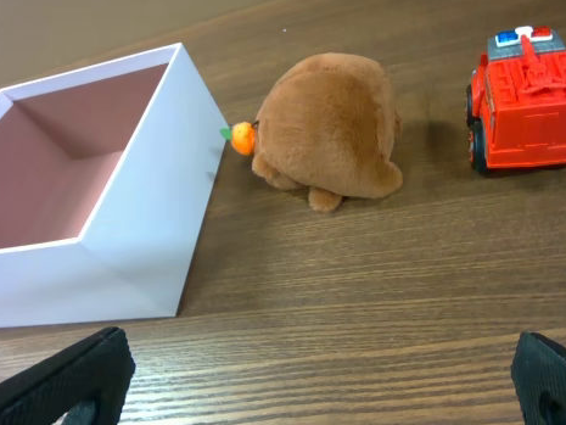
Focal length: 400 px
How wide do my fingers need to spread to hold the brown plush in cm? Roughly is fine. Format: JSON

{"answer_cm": 10}

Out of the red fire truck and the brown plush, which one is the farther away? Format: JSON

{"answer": "brown plush"}

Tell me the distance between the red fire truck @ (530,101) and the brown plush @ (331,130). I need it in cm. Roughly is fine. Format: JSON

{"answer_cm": 11}

